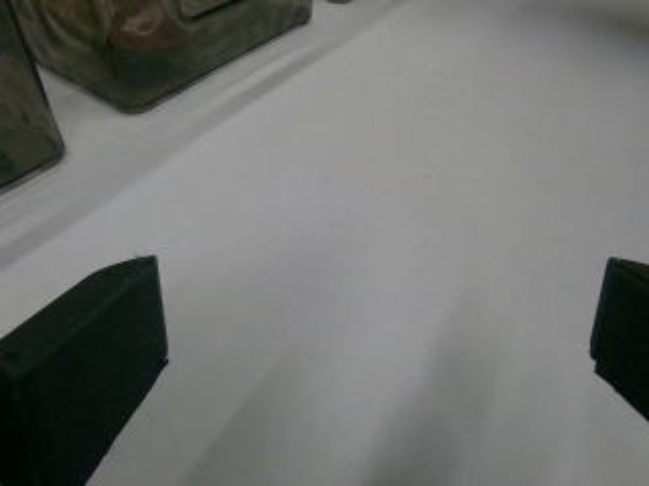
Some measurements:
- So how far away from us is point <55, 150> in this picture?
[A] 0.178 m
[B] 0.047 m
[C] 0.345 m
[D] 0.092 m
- A
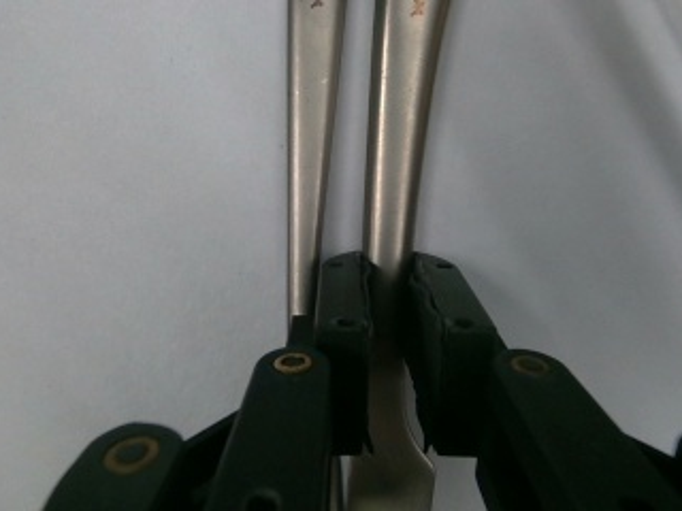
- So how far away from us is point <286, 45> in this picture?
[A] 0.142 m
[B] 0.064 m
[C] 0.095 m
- C
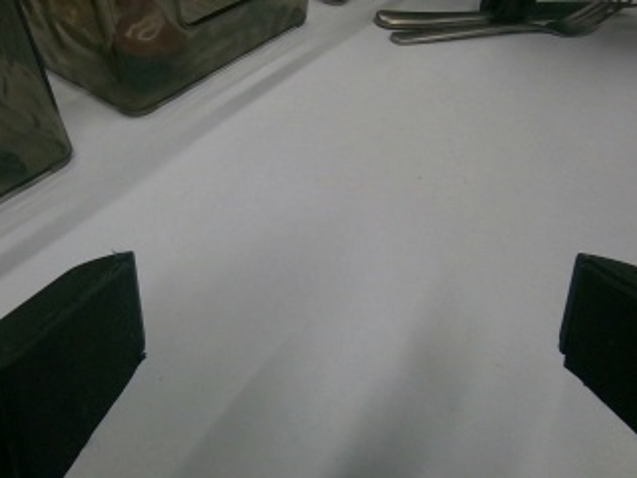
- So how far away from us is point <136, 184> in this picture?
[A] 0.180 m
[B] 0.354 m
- A
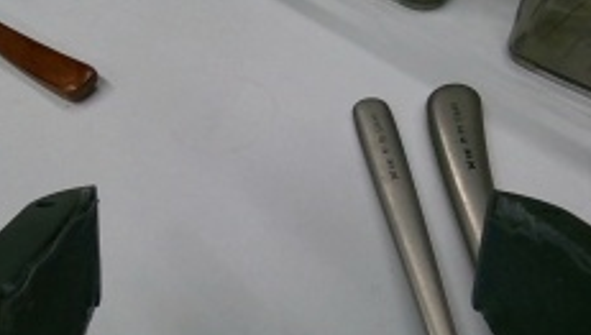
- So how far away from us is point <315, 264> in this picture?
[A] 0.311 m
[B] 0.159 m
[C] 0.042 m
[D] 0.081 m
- B
